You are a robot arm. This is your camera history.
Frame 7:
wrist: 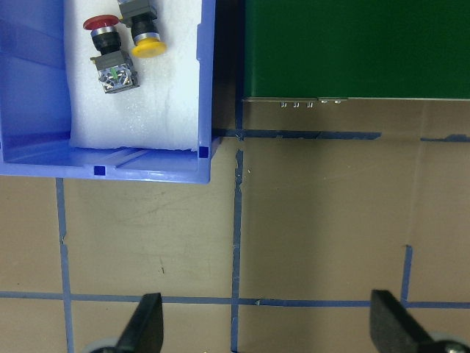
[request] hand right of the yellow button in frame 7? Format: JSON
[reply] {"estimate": true}
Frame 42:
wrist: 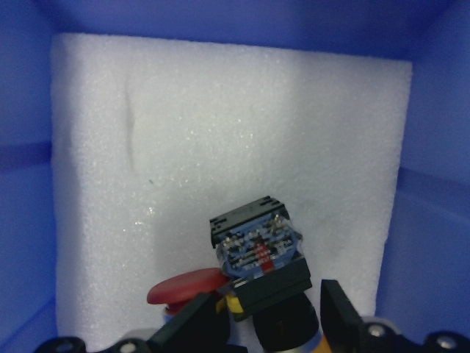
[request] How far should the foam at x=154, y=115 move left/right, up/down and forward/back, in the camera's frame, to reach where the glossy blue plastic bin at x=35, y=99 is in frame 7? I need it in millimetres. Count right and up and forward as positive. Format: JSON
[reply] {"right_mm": -118, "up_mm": 10, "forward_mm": -40}
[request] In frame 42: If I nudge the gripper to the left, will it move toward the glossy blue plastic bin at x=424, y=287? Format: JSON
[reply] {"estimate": false}
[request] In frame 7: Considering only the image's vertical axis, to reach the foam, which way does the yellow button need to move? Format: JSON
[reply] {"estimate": "down"}
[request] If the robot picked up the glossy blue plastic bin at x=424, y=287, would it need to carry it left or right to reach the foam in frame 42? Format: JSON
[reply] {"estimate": "left"}
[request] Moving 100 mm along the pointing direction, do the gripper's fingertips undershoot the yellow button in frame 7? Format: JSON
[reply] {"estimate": true}
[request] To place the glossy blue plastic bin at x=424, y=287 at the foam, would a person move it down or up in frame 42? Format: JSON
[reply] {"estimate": "up"}
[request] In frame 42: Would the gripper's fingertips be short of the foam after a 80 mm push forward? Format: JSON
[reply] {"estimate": false}
